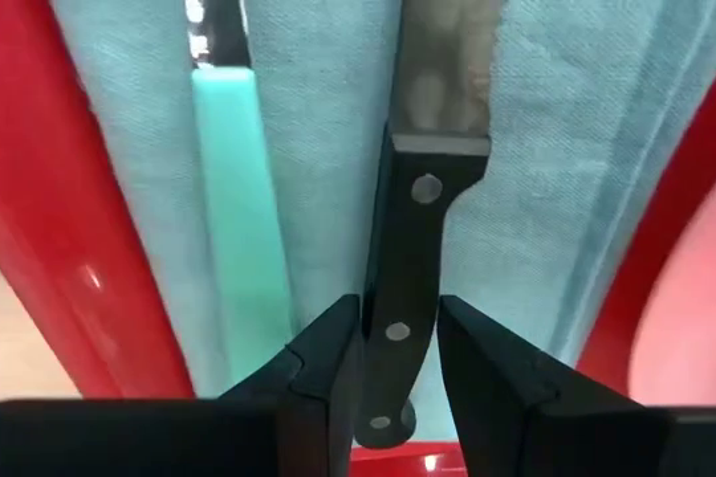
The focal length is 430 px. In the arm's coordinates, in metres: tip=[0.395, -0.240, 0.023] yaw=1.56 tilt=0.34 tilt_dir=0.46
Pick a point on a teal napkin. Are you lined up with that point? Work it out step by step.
Teal napkin: at (322, 159)
Where the gripper would land: (404, 317)
Offset right in the image: about -0.017 m
Offset up in the image: about 0.041 m
Image right, in the arm's axes = (cos(yaw), sin(yaw)) = (cos(1.56), sin(1.56)) = (0.011, 1.000)
Image up, in the arm's axes = (-sin(yaw), cos(yaw)) = (-1.000, 0.011)
Move = offset right * image right + offset up * image up = -0.017 * (0.011, 1.000) + 0.041 * (-1.000, 0.011) = (-0.041, -0.017) m
Goal = tip + move = (0.395, -0.240) + (-0.041, -0.017) = (0.354, -0.257) m
Distance to move = sqrt((-0.041)^2 + (-0.017)^2) = 0.044 m
Lined up (within 0.02 m)? 0.044 >= 0.02, so no
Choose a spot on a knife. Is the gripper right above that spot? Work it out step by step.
Knife: at (405, 278)
Where the gripper would land: (404, 317)
Offset right in the image: about -0.002 m
Offset up in the image: about 0.018 m
Image right, in the arm's axes = (cos(yaw), sin(yaw)) = (cos(1.56), sin(1.56)) = (0.011, 1.000)
Image up, in the arm's axes = (-sin(yaw), cos(yaw)) = (-1.000, 0.011)
Move = offset right * image right + offset up * image up = -0.002 * (0.011, 1.000) + 0.018 * (-1.000, 0.011) = (-0.018, -0.002) m
Goal = tip + move = (0.395, -0.240) + (-0.018, -0.002) = (0.377, -0.242) m
Distance to move = sqrt((-0.018)^2 + (-0.002)^2) = 0.018 m
Lined up (within 0.02 m)? 0.018 < 0.02, so yes
